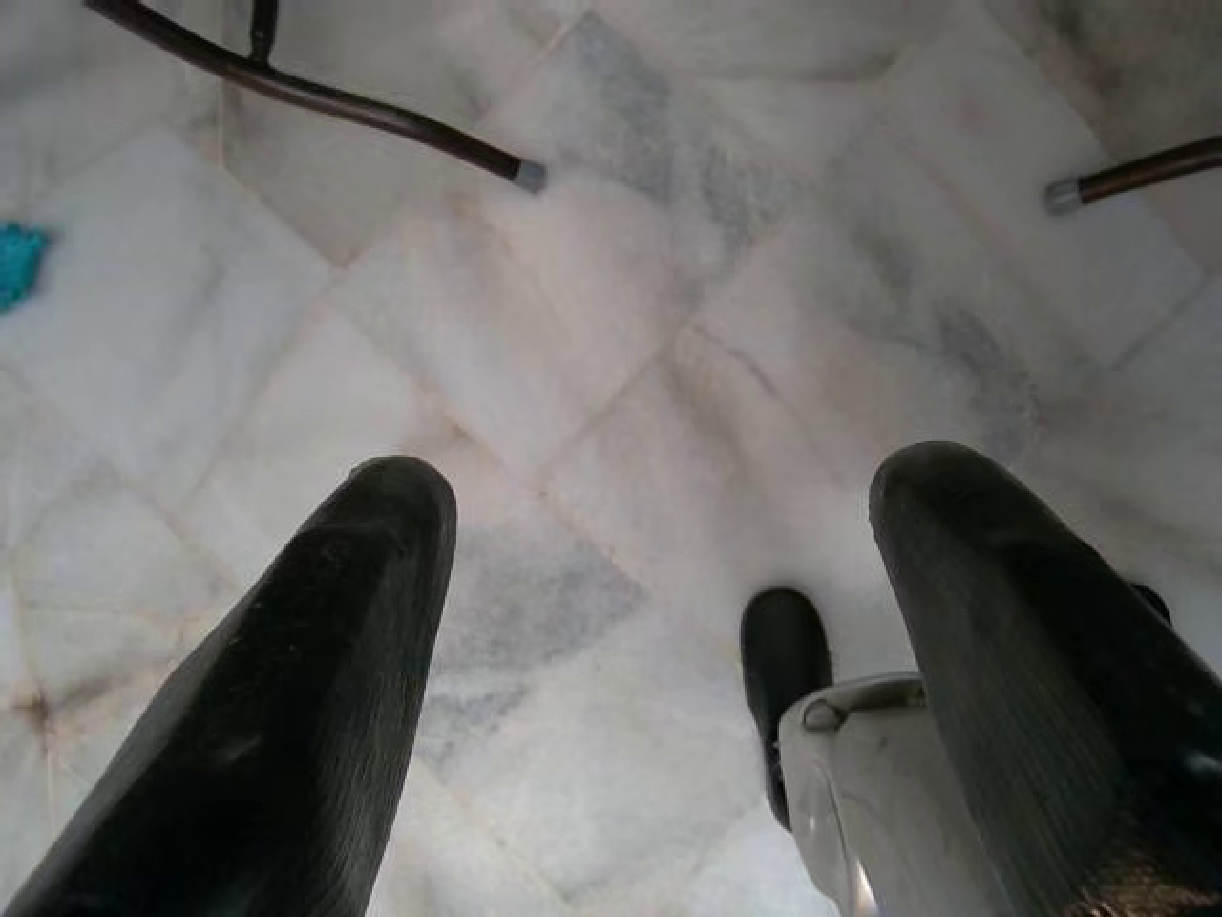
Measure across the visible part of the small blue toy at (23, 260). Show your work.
Actual size ~ 6.7 cm
Edge pixels: (23, 228), (23, 297)
Size in the image = 297 - 228 = 69 px
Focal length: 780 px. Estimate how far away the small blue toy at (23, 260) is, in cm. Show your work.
Depth = focal length * actual size / size in the image = 780 * 6.7 / 69 = 75.7 cm
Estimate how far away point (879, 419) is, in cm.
64.3
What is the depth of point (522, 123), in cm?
69.9
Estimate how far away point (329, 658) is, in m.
0.061
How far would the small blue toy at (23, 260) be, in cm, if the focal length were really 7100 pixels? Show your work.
Depth = focal length * actual size / size in the image = 7100 * 6.7 / 69 = 689.4 cm
